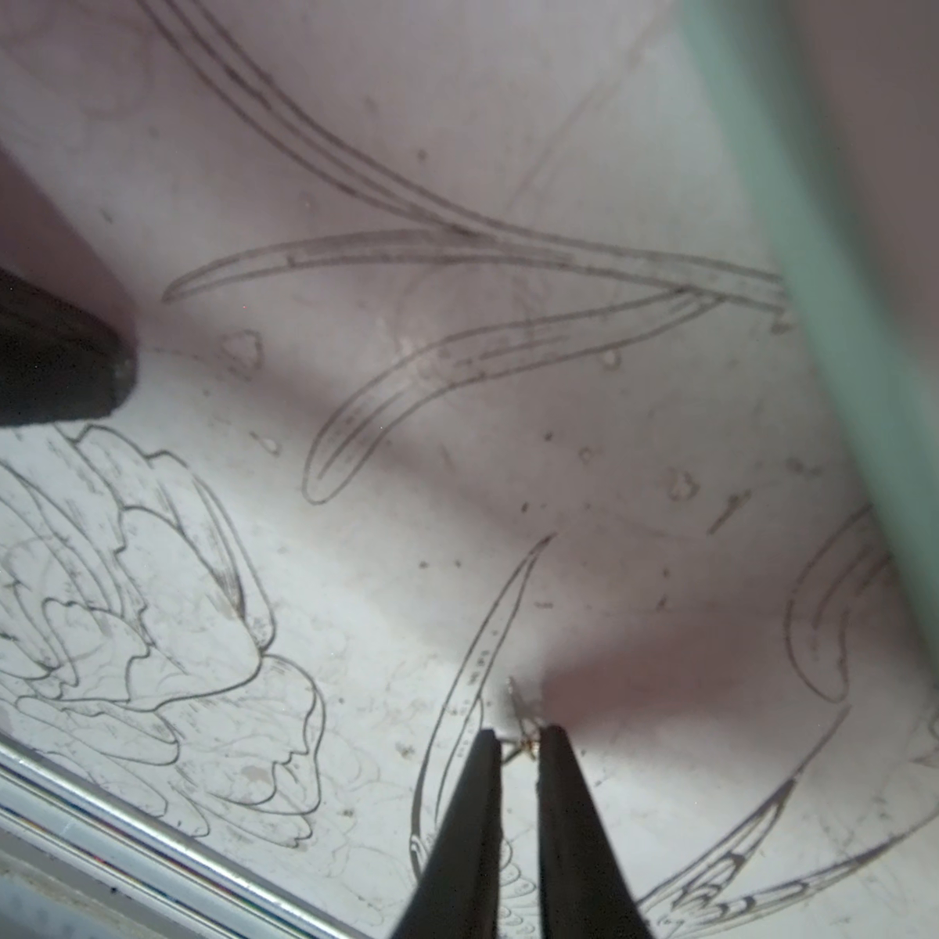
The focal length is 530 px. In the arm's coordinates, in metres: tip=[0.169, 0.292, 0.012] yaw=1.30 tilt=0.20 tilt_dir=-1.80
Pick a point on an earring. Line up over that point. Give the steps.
Earring: at (524, 728)
Spot straight below the gripper: (528, 725)
Gap right in the picture ≈ 0.000 m
Gap up in the picture ≈ -0.001 m
Picture right, in the arm's axes = (cos(yaw), sin(yaw)) = (cos(1.30), sin(1.30)) = (0.267, 0.964)
Picture up, in the arm's axes = (-sin(yaw), cos(yaw)) = (-0.964, 0.267)
Move = gap right · picture right + gap up · picture up = 0.000 · (0.267, 0.964) + (-0.001) · (-0.964, 0.267) = (0.001, 0.000) m
Goal = tip + move = (0.169, 0.292) + (0.001, 0.000) = (0.170, 0.292) m
Distance to move = √(0.001² + 0.000²) = 0.001 m
Lined up before the move (within 0.02 m)? 0.001 < 0.02, so yes
